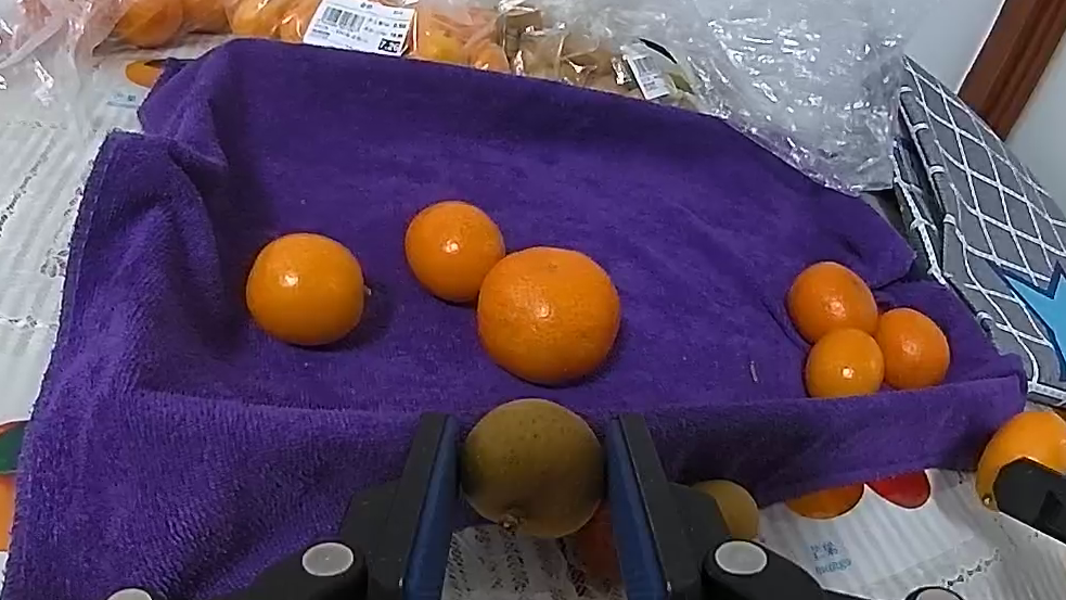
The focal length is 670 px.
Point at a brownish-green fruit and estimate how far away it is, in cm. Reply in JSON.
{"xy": [531, 457], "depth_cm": 11.3}
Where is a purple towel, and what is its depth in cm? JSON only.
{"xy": [189, 447], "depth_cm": 11.8}
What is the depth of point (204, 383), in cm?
14.5
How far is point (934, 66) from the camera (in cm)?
60.3
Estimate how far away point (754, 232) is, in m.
0.337
